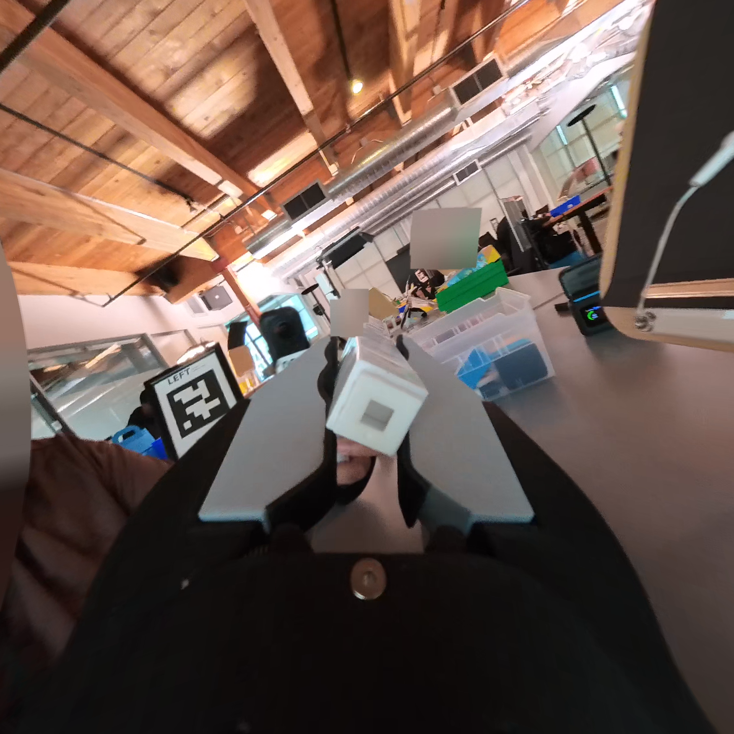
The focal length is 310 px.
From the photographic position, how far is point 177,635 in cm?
4.3

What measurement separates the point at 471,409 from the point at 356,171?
5.06 m

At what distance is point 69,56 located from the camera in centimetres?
192.4

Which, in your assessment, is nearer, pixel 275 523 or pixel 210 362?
pixel 275 523

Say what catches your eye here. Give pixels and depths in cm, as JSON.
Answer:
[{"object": "white bar", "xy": [375, 401], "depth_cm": 7.6}, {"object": "grey worktop", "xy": [619, 417], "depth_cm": 25.7}]

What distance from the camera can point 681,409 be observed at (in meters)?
0.23

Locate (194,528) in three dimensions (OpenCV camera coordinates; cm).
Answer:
(-3.4, 3.2, 6.0)

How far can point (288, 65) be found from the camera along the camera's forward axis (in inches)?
103.20

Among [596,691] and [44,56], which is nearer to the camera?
[596,691]

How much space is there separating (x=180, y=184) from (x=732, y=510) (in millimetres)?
4926

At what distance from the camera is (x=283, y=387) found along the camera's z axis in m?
0.10

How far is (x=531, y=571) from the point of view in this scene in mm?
54

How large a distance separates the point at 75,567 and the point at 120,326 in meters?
5.22

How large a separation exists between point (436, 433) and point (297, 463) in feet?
0.12

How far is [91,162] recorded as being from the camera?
113.16 inches

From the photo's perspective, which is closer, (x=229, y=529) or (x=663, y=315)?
(x=229, y=529)

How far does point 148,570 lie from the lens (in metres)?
0.05

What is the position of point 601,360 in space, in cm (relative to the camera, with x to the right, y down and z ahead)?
(26.6, -0.7, 34.9)
